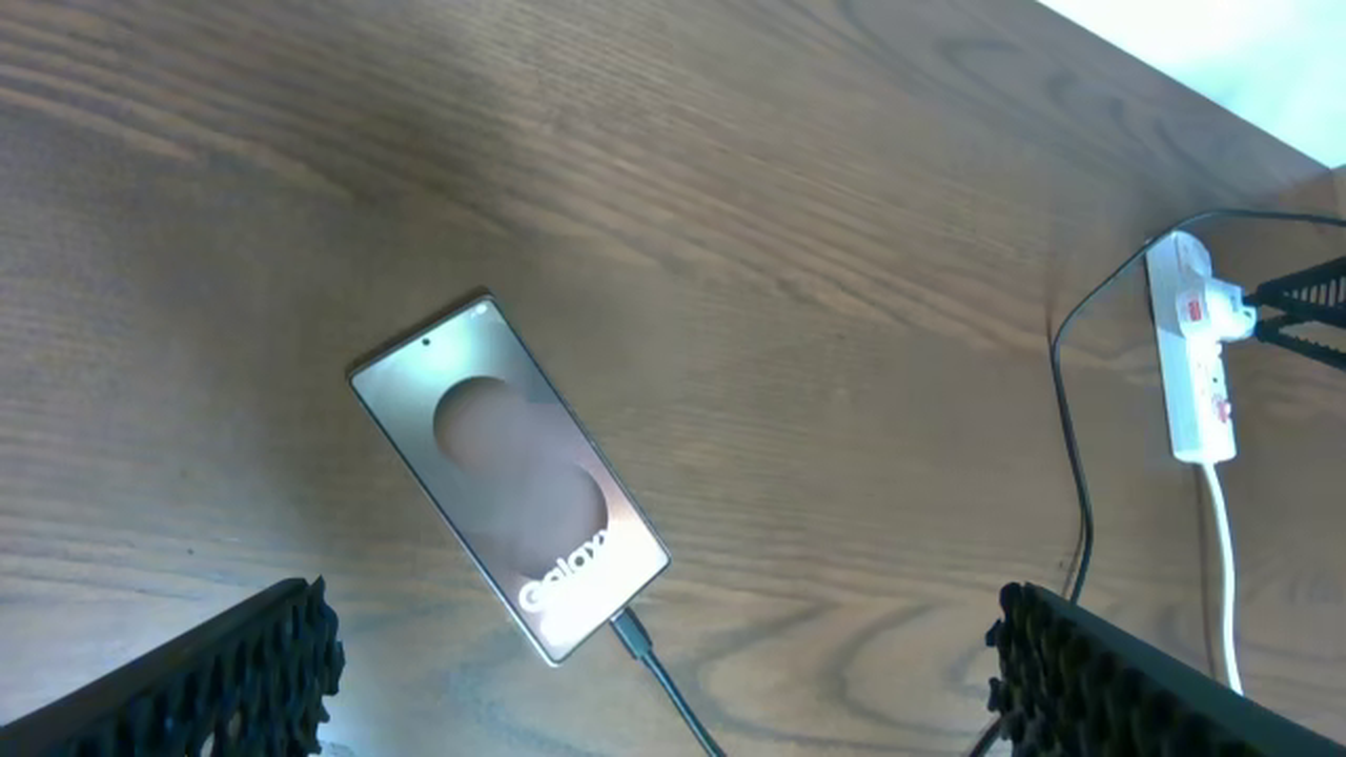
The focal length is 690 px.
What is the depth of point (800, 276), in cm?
43.3
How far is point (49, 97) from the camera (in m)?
0.274
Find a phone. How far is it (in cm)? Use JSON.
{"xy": [459, 398], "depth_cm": 32.1}
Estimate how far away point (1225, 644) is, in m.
0.557
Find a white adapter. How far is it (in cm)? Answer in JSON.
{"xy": [1204, 316], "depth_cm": 56.6}
